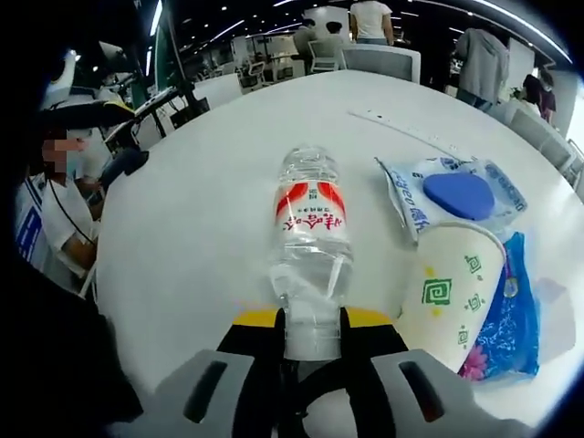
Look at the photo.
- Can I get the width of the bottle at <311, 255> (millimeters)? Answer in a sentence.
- The width across the bottle at <311, 255> works out to 49 mm.
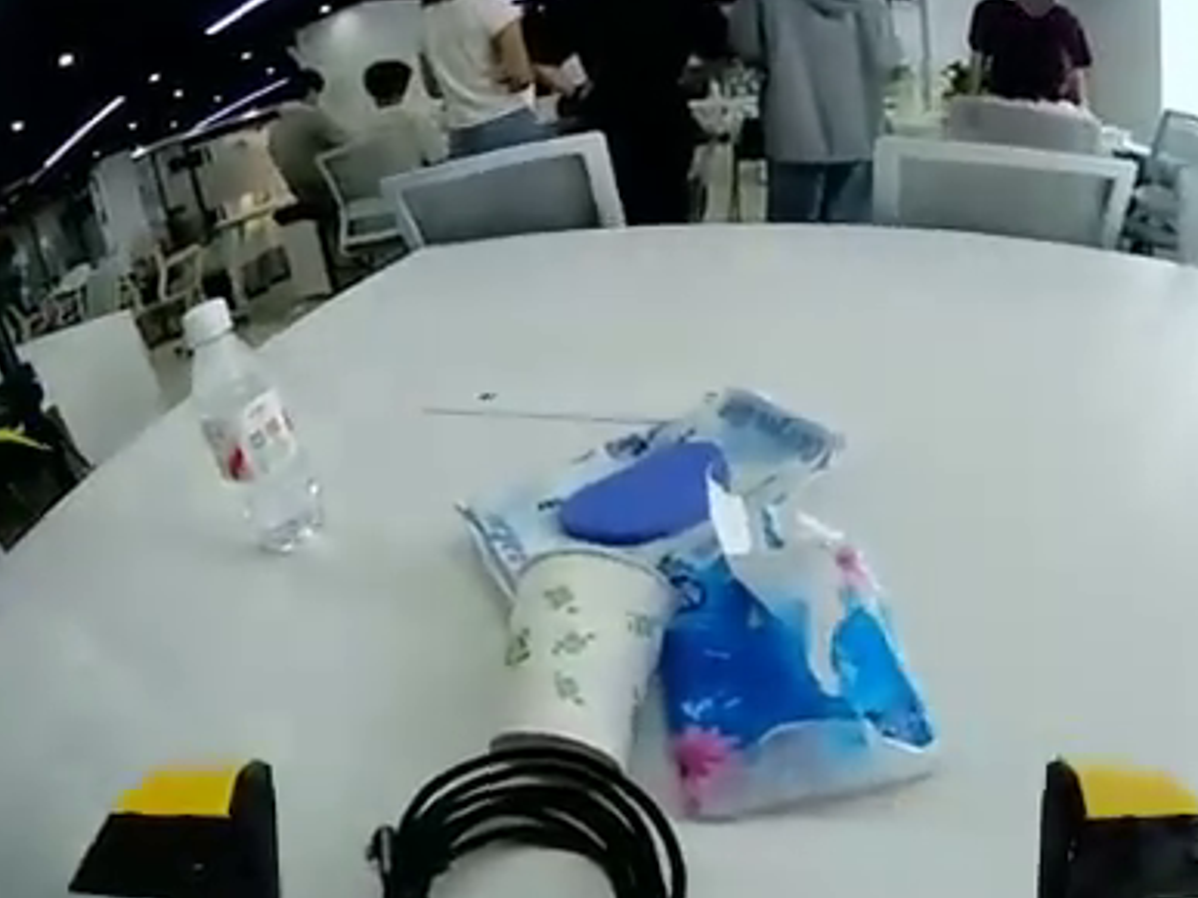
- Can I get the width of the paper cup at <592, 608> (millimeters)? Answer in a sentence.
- The width across the paper cup at <592, 608> works out to 59 mm.
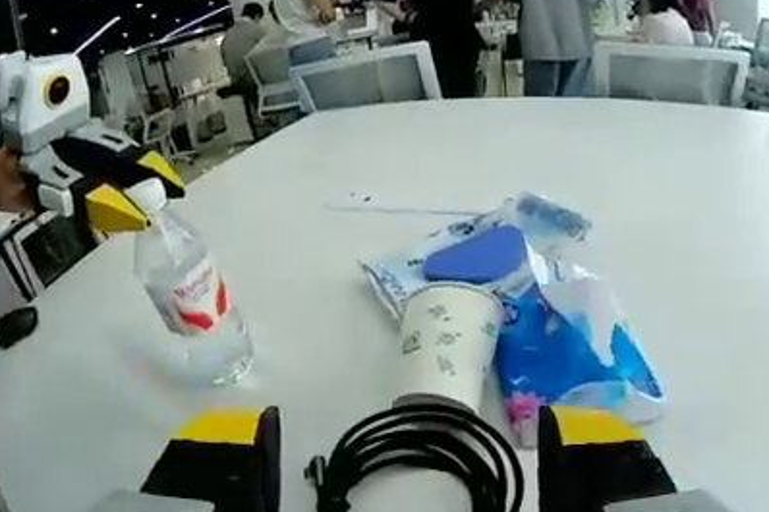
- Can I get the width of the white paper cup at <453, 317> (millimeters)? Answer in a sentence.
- The width across the white paper cup at <453, 317> works out to 60 mm.
